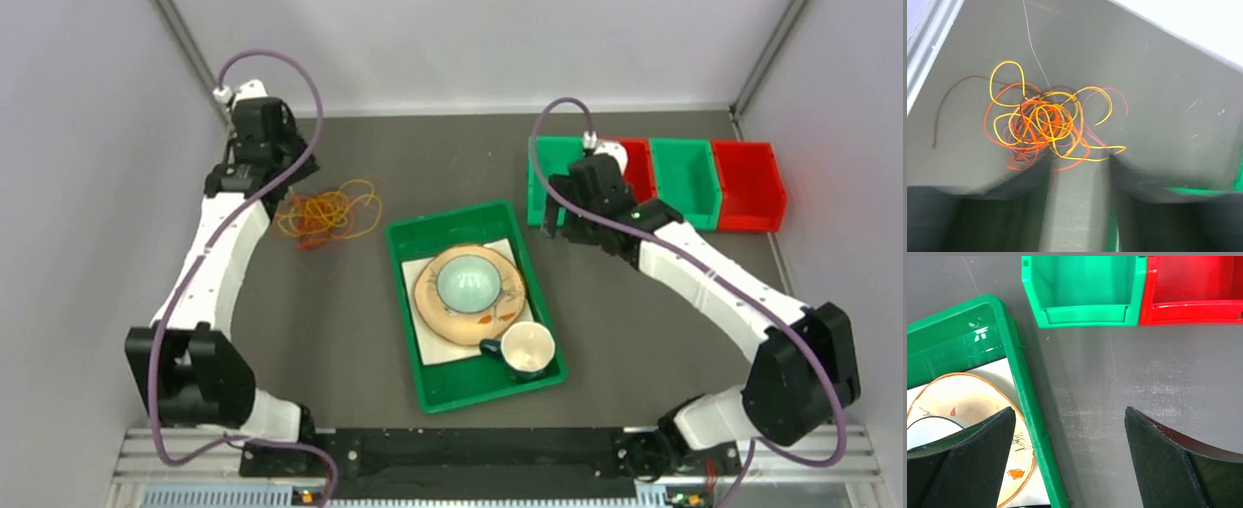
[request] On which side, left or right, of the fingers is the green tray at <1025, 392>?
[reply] Left
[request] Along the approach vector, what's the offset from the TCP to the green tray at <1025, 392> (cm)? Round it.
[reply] 7 cm
